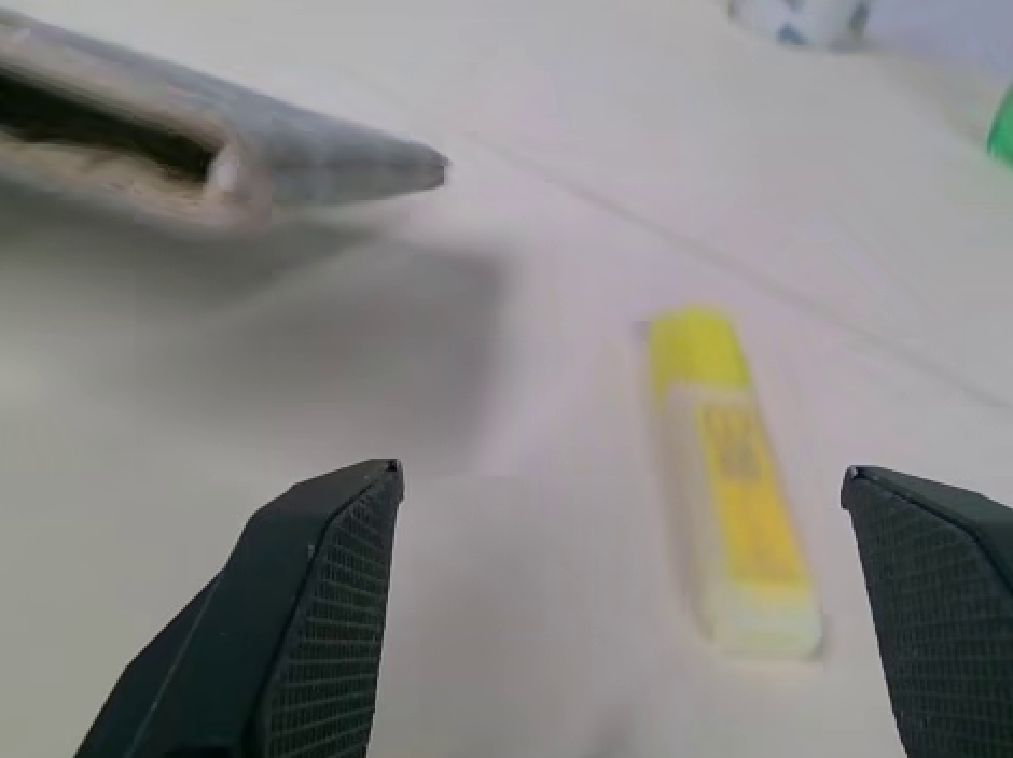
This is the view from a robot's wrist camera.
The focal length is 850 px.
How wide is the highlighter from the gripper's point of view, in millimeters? Approx. 28 millimeters
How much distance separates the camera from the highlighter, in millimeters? Approx. 194 millimeters
